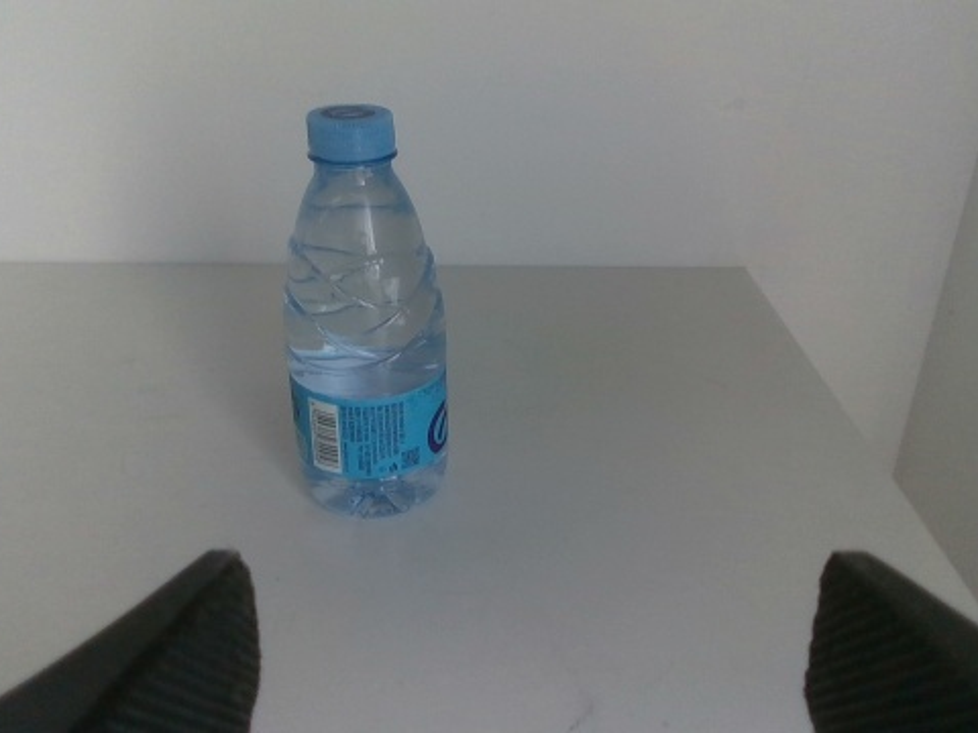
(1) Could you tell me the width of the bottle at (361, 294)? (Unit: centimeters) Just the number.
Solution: 6.3
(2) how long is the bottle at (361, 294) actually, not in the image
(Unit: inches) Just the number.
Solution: 6.6
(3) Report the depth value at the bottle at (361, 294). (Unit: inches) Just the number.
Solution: 13.8
